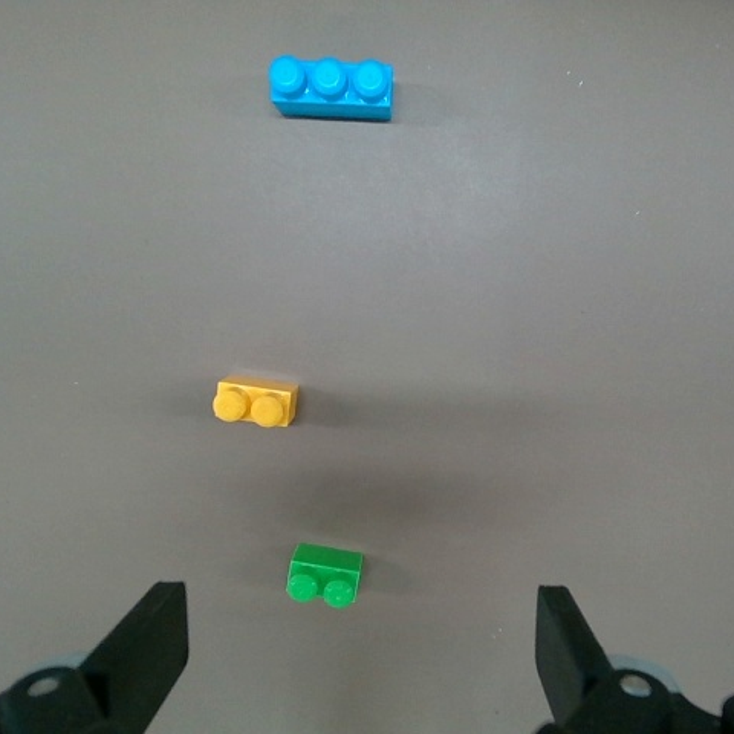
The fingertips would draw even with the green brick @ (x=324, y=572) after a forward move of 35.2cm.
Measured from the fingertips, the small orange-yellow plastic block @ (x=246, y=398) is 35.3cm away.
To reach the blue brick @ (x=328, y=87), the hand has to go left.
